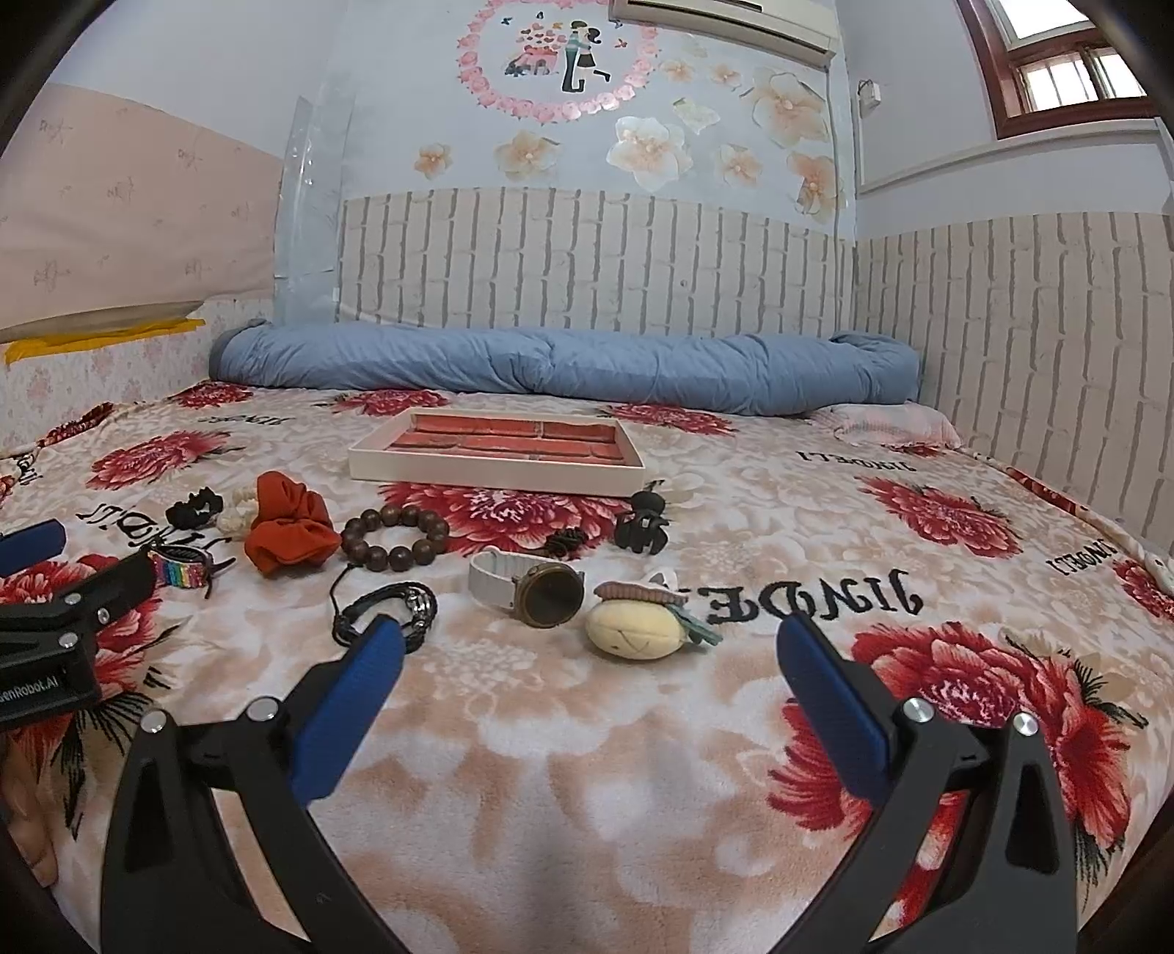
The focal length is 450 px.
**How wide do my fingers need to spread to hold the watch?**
7.6cm.

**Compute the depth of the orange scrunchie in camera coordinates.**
26.6cm.

